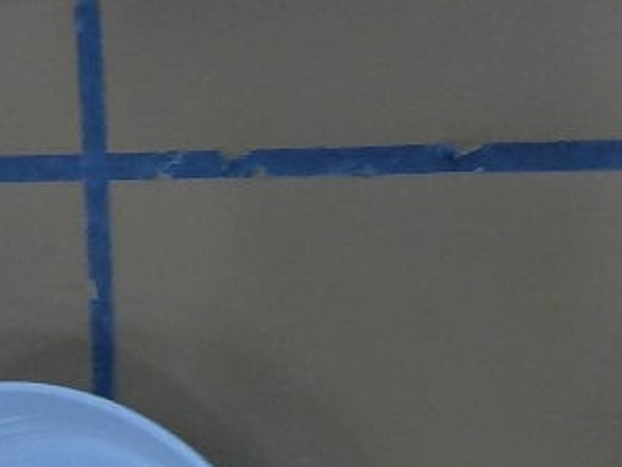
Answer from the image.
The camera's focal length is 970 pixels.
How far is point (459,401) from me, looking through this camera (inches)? 12.7 in
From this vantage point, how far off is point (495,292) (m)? 0.316 m
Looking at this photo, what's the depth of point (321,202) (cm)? 33.1 cm
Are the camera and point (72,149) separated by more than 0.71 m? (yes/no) no
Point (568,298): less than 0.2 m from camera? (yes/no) no
